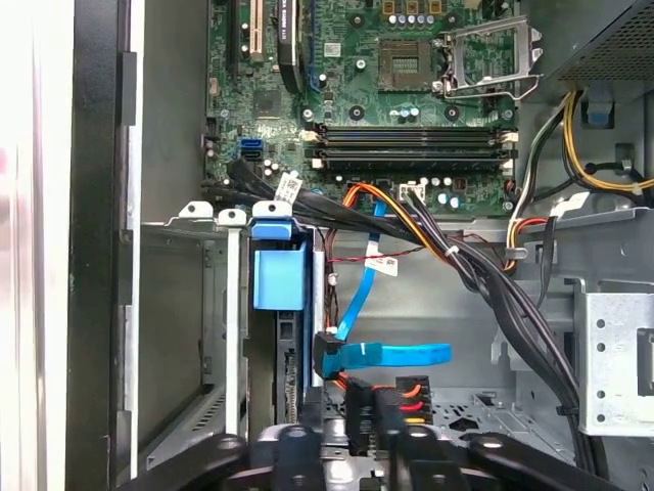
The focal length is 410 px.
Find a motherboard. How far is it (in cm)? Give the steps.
Position in the image: (325, 94)
Edge pixels: (207, 108), (514, 108)
Span in the image = 514 - 207 = 307 px
Actual span ≈ 24.6 cm
Depth = focal length · actual span / span in the image = 410 · 24.6 / 307 = 32.9 cm
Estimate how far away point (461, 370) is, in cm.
33.5
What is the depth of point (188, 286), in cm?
30.4
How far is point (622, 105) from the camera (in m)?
0.329
